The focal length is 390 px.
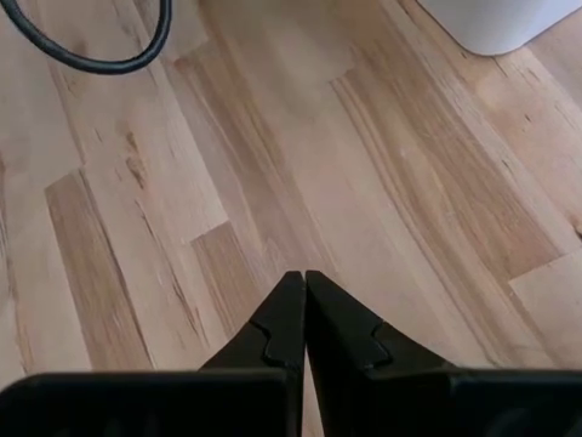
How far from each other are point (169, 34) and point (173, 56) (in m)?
0.023

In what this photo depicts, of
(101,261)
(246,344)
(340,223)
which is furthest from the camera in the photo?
(101,261)

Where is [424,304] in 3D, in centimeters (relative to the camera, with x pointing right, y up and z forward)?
(7.7, -4.9, 23.0)

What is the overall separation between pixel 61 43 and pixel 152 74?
0.354 feet

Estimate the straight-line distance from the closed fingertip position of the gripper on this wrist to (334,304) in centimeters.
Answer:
2.7

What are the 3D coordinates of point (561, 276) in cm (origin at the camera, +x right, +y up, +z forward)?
(14.7, -3.1, 22.1)

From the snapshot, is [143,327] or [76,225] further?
[76,225]

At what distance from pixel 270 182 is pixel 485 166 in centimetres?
13.3

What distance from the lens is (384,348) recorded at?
0.064 metres

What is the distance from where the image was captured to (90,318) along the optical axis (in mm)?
270

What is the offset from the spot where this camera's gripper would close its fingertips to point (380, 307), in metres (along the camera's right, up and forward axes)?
(0.048, -0.034, 0.125)

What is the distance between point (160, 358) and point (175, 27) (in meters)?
0.258

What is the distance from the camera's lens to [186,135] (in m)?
0.290

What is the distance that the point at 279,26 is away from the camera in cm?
29.7

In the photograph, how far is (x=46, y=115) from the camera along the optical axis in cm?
32.3

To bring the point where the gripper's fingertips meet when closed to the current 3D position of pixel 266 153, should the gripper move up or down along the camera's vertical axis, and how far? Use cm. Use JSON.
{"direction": "up", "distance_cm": 6.4}

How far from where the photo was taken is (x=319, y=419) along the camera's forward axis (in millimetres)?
226

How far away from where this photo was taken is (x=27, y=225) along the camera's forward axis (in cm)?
30.0

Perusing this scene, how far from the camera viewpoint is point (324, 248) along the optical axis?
250 millimetres

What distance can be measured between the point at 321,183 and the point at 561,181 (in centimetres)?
13.8

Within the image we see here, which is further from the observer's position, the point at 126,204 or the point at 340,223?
the point at 126,204

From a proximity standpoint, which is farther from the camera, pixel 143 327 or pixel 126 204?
pixel 126 204

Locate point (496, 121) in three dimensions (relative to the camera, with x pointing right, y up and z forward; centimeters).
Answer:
(12.6, 5.9, 24.8)

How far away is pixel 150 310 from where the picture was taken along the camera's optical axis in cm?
26.2

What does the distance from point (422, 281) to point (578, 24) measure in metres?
0.188

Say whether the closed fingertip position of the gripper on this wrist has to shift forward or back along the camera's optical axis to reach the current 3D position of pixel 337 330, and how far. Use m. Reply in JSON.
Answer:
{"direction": "back", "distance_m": 0.039}

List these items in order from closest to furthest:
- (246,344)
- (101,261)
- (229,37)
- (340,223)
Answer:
(246,344) → (340,223) → (101,261) → (229,37)
